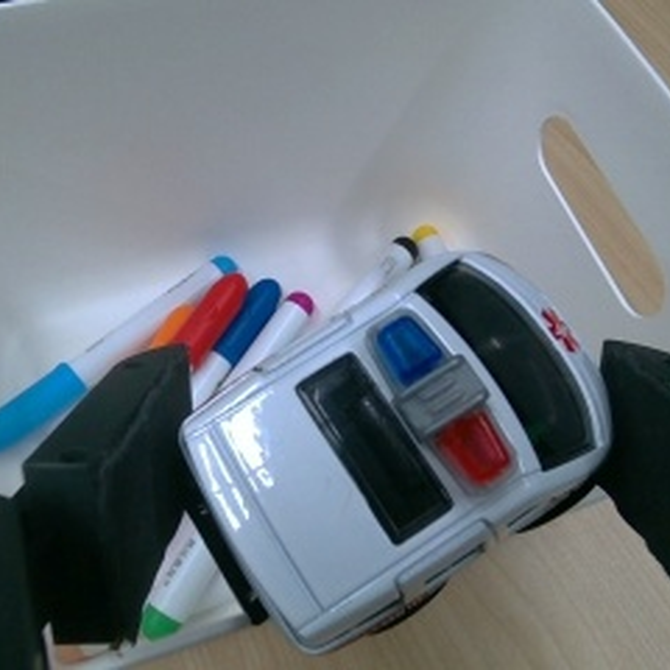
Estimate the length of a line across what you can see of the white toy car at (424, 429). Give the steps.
True size ≈ 5.3 cm
Opposite edges: (236, 551), (569, 336)
Apparent size = √((569 - 236)² + (551 - 336)²) = 396 px
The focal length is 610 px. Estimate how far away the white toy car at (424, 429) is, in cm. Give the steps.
Distance from the camera = focal length × true size / apparent size = 610 × 5.3 / 396 = 8.2 cm
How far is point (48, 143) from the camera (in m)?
0.22
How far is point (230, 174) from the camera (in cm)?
26.7
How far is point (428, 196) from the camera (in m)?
0.30
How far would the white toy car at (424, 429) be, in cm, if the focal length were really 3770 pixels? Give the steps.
Distance from the camera = focal length × true size / apparent size = 3770 × 5.3 / 396 = 50.5 cm
